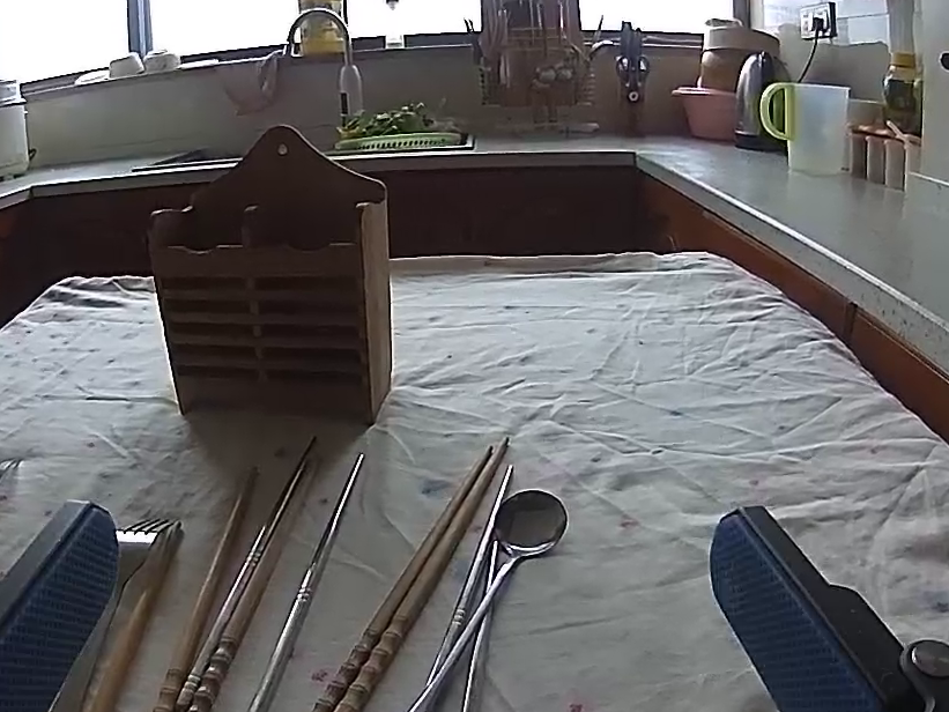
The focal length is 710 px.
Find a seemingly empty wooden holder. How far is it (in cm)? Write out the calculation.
Location: (275, 306)
Edge pixels: (269, 128), (269, 409)
Span in pixels = 409 - 128 = 281 px
Physical span ≈ 19.3 cm
Depth = focal length × physical span / span in pixels = 710 × 19.3 / 281 = 48.8 cm
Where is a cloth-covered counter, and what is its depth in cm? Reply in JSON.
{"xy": [686, 387], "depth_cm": 47.0}
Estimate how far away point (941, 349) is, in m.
0.397
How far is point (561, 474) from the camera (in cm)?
38.1
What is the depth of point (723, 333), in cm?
55.7
